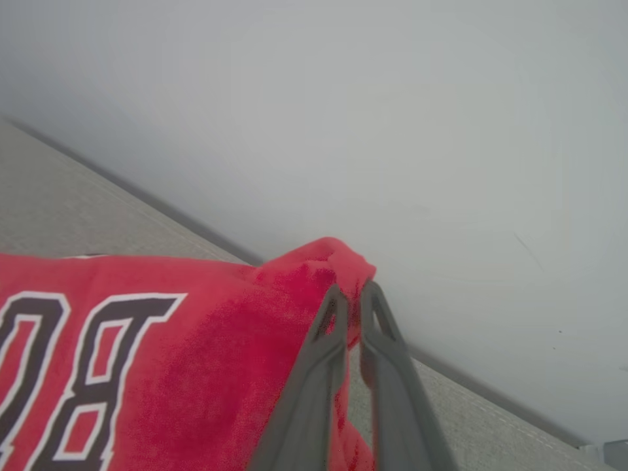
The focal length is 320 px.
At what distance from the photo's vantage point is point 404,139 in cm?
20.5

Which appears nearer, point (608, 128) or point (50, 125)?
point (608, 128)

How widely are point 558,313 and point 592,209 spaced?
0.350 ft

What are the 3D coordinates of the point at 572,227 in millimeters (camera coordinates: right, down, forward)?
(171, -5, 198)

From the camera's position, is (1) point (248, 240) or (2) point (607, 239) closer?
(2) point (607, 239)

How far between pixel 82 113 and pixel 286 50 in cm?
24.3

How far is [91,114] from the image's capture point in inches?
12.69

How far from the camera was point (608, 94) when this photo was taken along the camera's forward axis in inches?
5.77

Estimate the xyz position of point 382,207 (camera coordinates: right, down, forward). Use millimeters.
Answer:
(53, -22, 248)

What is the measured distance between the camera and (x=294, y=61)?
202 millimetres

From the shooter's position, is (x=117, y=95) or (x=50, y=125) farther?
(x=50, y=125)

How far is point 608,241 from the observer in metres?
0.194

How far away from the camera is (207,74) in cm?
23.4

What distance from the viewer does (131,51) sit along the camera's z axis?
0.834ft

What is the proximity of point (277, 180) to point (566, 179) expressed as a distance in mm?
205

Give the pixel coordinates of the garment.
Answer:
(124, 366)

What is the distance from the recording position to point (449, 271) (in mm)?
264

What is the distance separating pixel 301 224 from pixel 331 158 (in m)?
0.079
